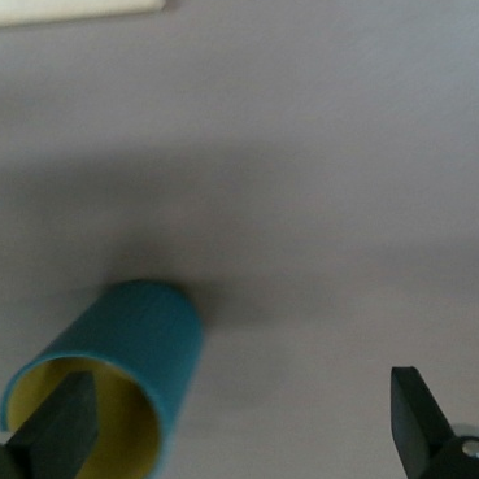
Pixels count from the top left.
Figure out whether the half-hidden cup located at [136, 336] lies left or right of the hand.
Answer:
Pretty sure it's left.
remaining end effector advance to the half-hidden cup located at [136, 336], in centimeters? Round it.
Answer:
The half-hidden cup located at [136, 336] is 8 cm ahead.
